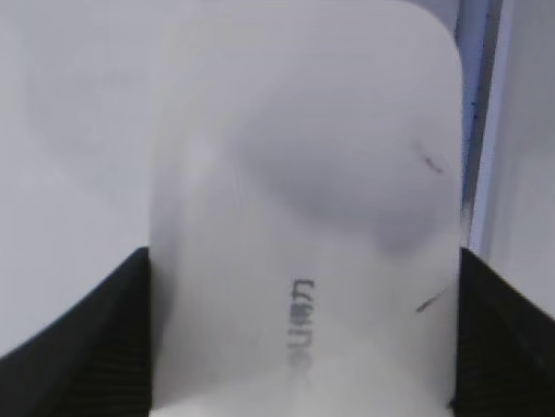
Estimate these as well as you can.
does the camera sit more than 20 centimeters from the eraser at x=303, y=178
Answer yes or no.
no
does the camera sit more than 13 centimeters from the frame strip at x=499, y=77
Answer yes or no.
yes
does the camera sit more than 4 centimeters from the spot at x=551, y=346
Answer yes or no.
yes
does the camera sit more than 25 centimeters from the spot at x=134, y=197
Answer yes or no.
no
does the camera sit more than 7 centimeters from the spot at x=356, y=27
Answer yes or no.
yes
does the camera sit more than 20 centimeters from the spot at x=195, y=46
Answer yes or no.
no
